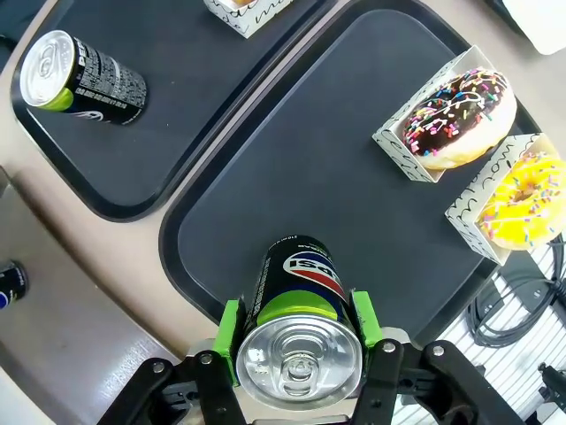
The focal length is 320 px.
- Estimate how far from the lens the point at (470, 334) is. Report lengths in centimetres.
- 42.8 centimetres
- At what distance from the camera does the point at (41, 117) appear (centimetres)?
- 26.4 centimetres
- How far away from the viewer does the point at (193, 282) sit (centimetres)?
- 28.1 centimetres
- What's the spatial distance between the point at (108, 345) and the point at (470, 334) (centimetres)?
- 51.1 centimetres
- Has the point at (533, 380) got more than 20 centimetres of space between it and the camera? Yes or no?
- yes
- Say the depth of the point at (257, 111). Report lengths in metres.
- 0.257 metres
